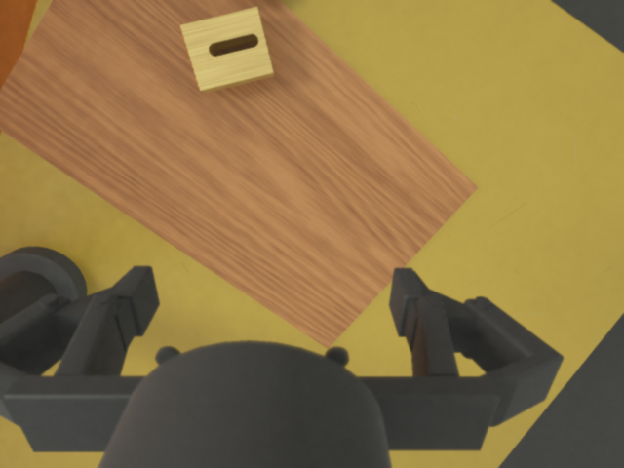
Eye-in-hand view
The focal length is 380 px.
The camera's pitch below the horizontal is 71°.
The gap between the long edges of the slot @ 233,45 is 1.0 cm.
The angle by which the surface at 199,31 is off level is 0°.
